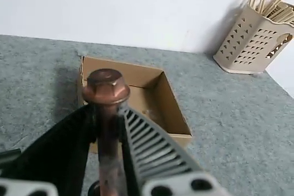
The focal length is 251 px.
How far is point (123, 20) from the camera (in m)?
0.541
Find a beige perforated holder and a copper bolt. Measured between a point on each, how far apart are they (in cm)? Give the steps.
Beige perforated holder: pixel (250, 41), depth: about 57.8 cm
Copper bolt: pixel (105, 89), depth: about 10.0 cm
Gap in the image plane: about 32.1 cm
Depth gap = 57.8 - 10.0 = 47.8 cm
Straight-line distance = sqrt(gap in the image plane^2 + depth gap^2) = sqrt(32.1^2 + 47.8^2) = 57.6 cm
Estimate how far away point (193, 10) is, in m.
0.576
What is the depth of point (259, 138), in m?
0.477
